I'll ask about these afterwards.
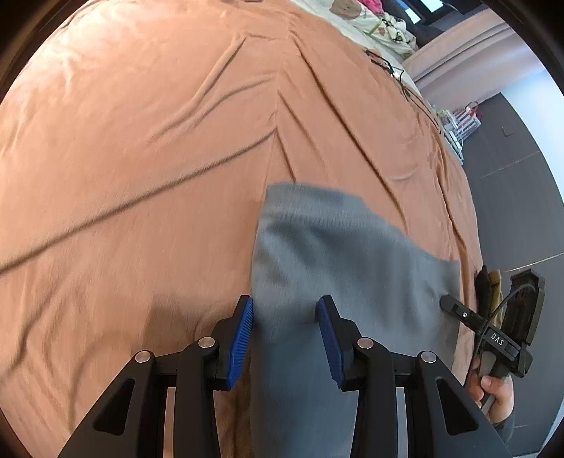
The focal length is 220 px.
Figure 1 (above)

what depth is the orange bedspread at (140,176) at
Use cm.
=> It's 11.0 centimeters away.
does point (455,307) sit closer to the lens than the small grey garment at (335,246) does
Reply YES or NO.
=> NO
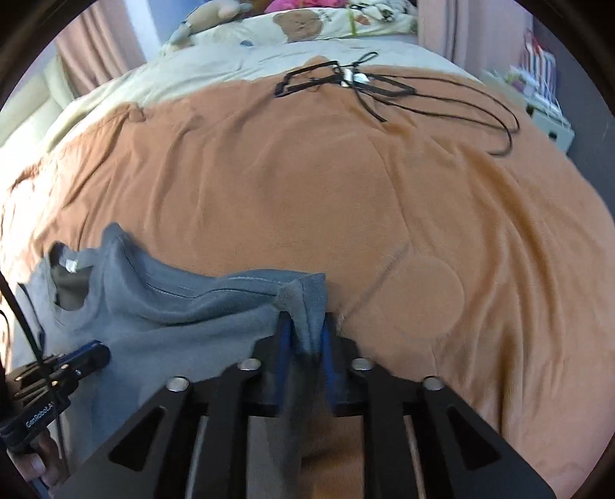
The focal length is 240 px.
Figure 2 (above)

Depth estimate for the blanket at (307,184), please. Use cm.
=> I'd estimate 19.3 centimeters.
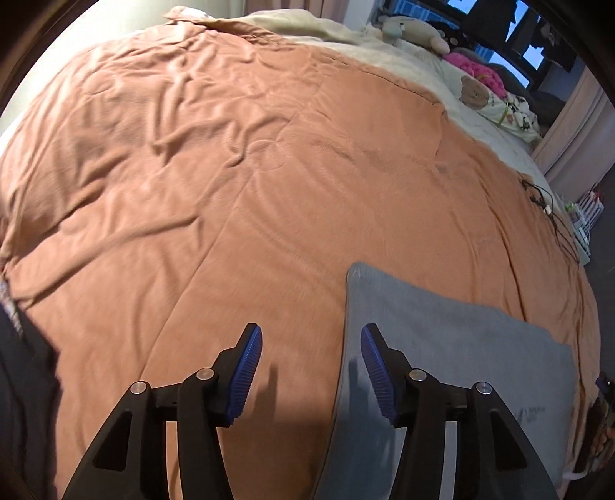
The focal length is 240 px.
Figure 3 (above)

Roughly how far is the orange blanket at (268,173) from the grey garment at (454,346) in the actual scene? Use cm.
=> They're about 28.3 centimeters apart.
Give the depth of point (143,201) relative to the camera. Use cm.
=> About 21.4 centimeters.
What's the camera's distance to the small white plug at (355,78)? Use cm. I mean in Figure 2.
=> Roughly 31.2 centimeters.
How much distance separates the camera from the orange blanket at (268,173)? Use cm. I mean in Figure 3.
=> Maybe 26.2 centimeters.
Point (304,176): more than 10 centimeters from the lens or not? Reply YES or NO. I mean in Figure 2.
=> YES
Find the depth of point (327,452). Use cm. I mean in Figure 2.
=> I'd estimate 11.1 centimeters.
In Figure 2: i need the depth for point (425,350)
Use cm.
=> 12.4 centimeters.
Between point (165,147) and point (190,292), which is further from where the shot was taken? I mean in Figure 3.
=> Point (165,147) is farther.
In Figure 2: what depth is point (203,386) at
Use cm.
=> The depth is 7.1 centimeters.
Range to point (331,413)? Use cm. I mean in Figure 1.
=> Close to 10.3 centimeters.
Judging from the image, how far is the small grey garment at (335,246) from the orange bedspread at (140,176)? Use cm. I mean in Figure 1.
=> Somewhere around 13.0 centimeters.
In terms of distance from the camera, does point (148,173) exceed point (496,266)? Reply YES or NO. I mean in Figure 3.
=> NO
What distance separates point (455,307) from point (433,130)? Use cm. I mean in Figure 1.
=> That's roughly 49.0 centimeters.
